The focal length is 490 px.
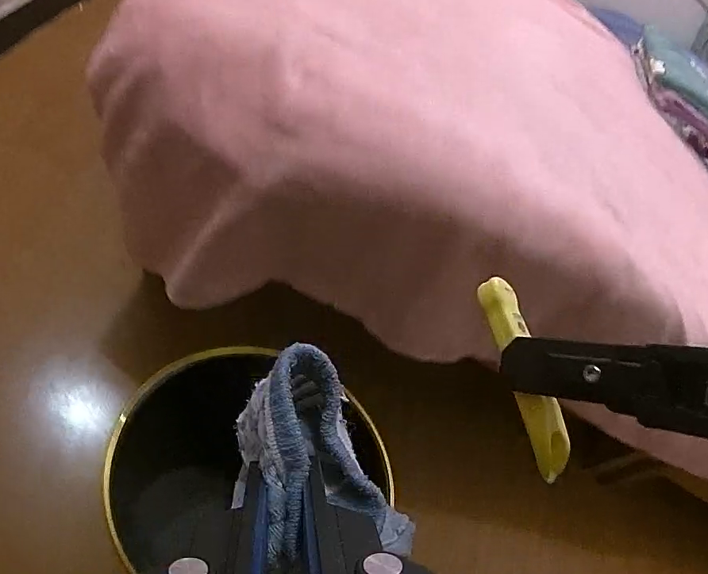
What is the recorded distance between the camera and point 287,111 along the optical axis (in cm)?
33.9

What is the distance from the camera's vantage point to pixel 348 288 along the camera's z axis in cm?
43.6

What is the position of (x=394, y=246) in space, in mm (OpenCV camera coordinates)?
(32, -32, 383)

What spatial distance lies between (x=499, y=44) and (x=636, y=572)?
1031 millimetres

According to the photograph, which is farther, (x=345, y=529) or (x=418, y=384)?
(x=418, y=384)

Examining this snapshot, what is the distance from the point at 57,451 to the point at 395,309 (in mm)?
414

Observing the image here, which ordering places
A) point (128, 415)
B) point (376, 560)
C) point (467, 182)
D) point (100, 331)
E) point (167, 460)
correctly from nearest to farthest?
1. point (376, 560)
2. point (128, 415)
3. point (467, 182)
4. point (167, 460)
5. point (100, 331)

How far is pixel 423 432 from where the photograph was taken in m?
0.71

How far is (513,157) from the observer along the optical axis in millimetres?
421

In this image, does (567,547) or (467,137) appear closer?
(467,137)

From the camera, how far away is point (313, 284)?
0.44 metres

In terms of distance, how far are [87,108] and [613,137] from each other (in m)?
0.94

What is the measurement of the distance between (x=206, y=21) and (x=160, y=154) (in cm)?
11.9

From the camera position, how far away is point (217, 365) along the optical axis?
402mm

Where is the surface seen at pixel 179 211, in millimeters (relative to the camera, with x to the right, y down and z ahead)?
(-143, -66, 389)

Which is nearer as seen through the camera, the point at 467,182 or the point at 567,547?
the point at 467,182

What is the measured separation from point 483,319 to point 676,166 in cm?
92.1

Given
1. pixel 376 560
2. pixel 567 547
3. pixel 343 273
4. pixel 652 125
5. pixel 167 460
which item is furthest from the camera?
pixel 652 125

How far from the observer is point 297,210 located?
360mm

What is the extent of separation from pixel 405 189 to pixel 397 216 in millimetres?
21

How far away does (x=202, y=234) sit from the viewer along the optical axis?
38.4 cm

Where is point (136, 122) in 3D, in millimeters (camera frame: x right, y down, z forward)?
(-170, -140, 356)

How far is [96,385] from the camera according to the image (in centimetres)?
53.2
